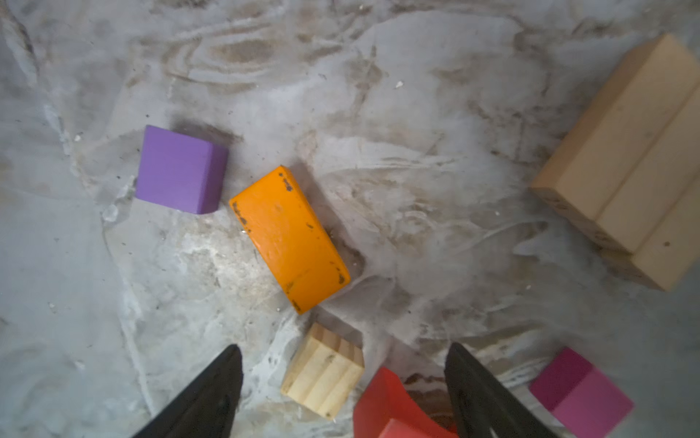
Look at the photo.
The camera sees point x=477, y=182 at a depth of 4.8 inches.
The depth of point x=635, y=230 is 4.3 inches.
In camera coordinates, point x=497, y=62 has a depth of 4.6 inches.
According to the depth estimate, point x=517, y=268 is 5.0 inches from the camera.
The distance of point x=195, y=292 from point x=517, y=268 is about 6.5 inches.
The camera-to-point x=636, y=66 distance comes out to 4.2 inches.
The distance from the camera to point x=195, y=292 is 4.9 inches.
